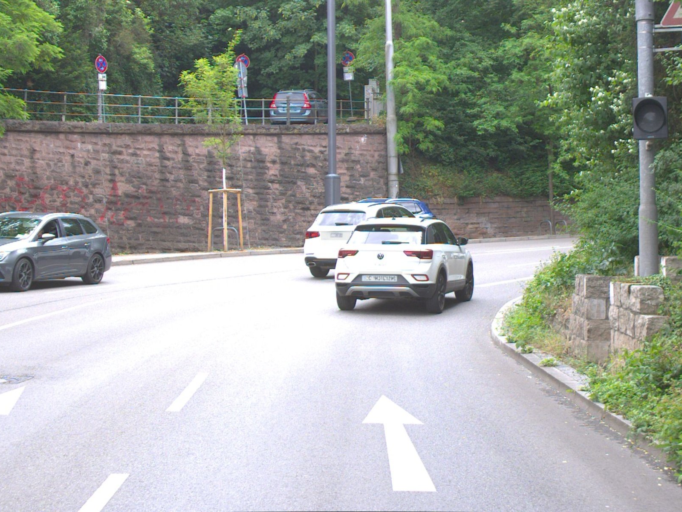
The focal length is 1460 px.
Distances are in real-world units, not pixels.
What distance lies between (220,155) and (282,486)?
37.1 meters

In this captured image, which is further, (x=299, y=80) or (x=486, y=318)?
(x=299, y=80)

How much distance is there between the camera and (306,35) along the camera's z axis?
61.5 meters

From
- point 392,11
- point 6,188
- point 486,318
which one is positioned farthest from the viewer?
point 392,11

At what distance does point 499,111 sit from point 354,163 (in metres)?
5.31

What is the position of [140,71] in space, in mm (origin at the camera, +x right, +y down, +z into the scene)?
(-7858, -7159, 57092)

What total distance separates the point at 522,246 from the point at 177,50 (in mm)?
22548

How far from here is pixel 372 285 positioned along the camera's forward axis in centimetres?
2350

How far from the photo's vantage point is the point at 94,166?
4141cm

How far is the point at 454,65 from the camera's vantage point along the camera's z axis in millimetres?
51070

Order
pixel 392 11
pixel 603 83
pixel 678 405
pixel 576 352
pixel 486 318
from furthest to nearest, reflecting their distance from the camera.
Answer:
1. pixel 392 11
2. pixel 486 318
3. pixel 603 83
4. pixel 576 352
5. pixel 678 405

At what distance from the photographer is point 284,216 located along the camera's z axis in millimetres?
47146

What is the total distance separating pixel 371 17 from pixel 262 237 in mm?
20156

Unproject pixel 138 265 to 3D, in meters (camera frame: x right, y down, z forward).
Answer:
(-5.01, 0.22, 36.10)

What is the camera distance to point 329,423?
11752 mm

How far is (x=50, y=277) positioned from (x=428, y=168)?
26397 mm

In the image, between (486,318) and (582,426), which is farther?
(486,318)

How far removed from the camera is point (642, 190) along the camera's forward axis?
1854cm

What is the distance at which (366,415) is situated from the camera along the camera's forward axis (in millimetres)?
12200

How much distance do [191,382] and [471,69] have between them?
37.9 metres

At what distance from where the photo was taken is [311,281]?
30856mm

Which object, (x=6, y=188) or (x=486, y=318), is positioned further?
(x=6, y=188)

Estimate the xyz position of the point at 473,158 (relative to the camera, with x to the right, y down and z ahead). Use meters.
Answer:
(4.86, -3.56, 53.73)
